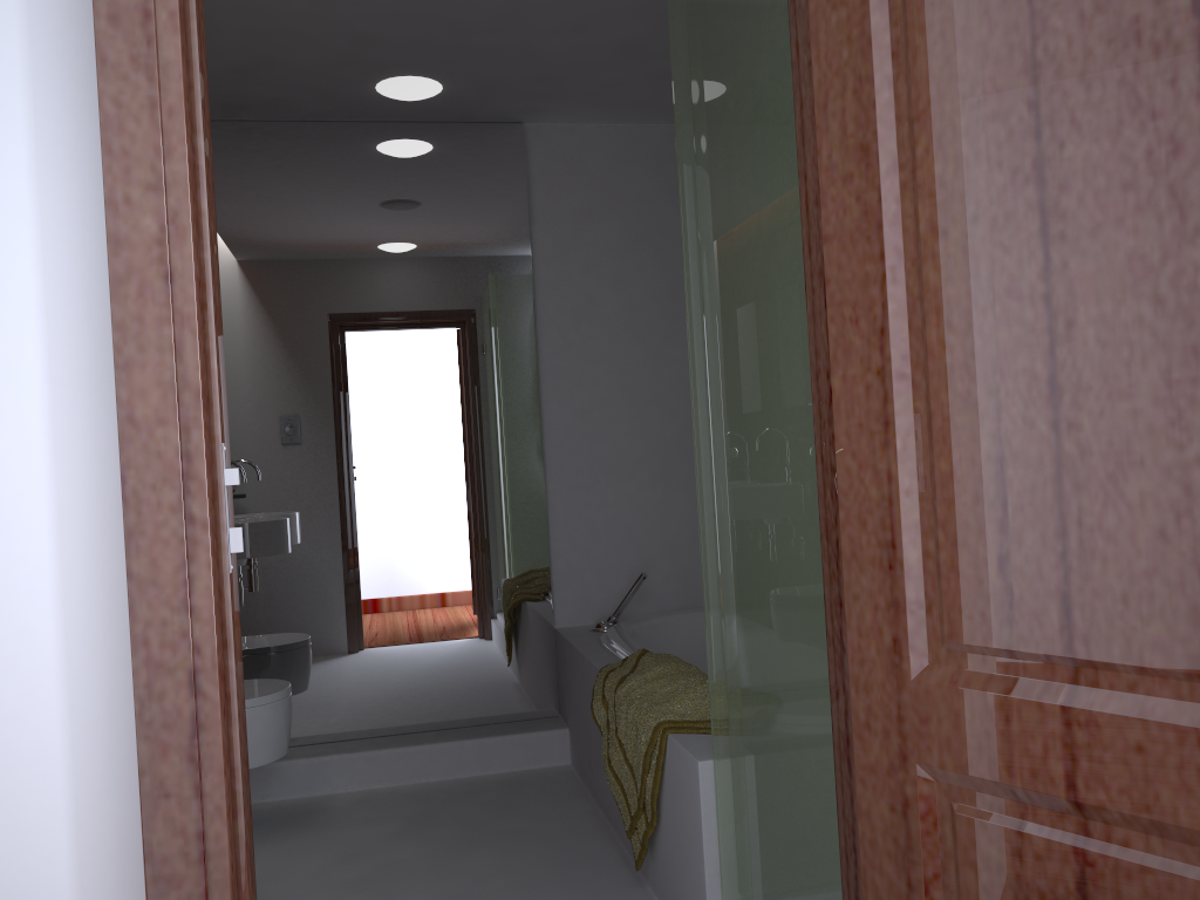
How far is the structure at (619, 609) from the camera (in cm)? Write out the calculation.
Edge pixels: (646, 574), (595, 631)
Actual span ≈ 27.3 cm
Span in the image = √((646 − 595)² + (631 − 574)²) = 76 px
Focal length ≈ 1040 px
Depth = focal length × actual span / span in the image = 1040 × 27.3 / 76 = 373.6 cm
